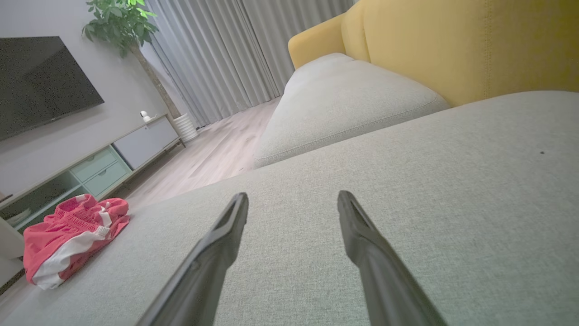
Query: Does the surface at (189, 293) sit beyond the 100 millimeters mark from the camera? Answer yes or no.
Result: no
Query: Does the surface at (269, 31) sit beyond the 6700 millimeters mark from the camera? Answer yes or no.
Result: no
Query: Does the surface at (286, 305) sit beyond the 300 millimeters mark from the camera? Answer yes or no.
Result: no
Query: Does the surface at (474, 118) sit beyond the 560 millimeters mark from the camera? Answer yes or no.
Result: no
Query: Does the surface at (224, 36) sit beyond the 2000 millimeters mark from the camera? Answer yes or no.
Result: yes
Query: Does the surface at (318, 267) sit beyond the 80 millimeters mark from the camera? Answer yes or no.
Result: yes
